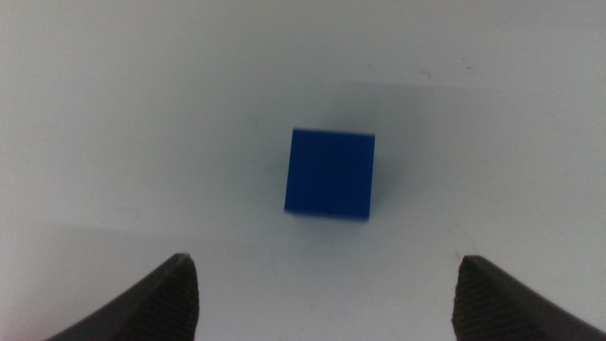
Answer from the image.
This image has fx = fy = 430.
Estimate how far from the lens the spot at (340, 259) is. [centimeters]
About 30 centimetres from the camera.
Give me the depth of the spot at (188, 97). [centimeters]
The depth is 33 centimetres.
How far back from the lens is the spot at (398, 200) in centimeters?
Maybe 30 centimetres.
Between the spot at (376, 263) and the spot at (80, 72), which is nearer the lens?
It's the spot at (376, 263).
